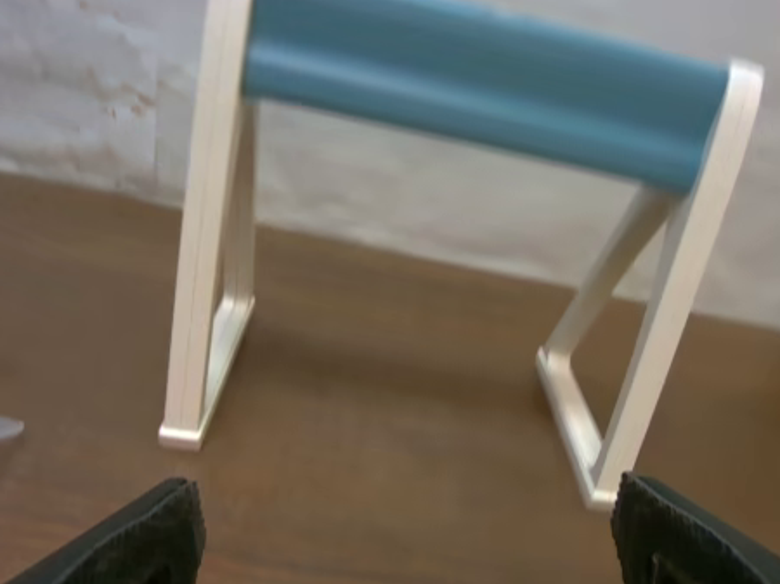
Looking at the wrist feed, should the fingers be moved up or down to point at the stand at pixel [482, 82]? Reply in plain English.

It has to go up to point at the stand at pixel [482, 82].

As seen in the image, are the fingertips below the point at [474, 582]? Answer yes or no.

No.

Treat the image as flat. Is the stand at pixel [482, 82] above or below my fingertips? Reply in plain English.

In the image, the stand at pixel [482, 82] is above the fingertips.

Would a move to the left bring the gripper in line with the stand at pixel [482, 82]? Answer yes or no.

No.

